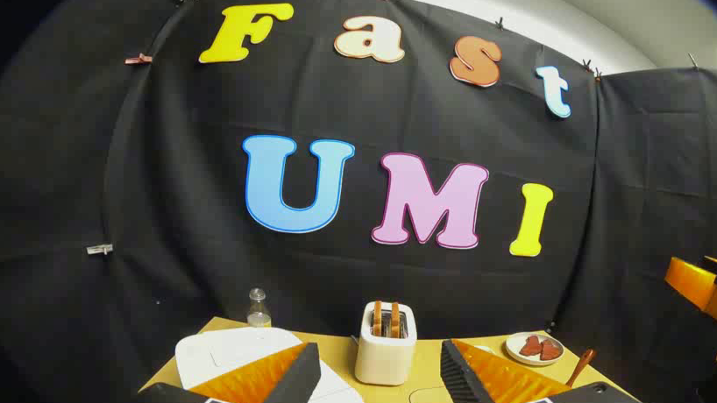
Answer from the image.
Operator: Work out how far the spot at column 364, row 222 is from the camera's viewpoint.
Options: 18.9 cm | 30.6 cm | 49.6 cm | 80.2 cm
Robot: 80.2 cm
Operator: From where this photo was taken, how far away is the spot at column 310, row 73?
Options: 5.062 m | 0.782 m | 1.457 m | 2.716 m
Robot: 0.782 m
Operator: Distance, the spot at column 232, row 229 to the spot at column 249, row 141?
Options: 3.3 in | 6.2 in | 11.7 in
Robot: 11.7 in
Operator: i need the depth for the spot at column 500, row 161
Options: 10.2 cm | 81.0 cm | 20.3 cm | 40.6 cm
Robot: 81.0 cm
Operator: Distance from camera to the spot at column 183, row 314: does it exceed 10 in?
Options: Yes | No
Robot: Yes
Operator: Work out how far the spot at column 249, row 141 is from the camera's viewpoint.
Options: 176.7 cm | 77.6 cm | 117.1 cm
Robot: 77.6 cm
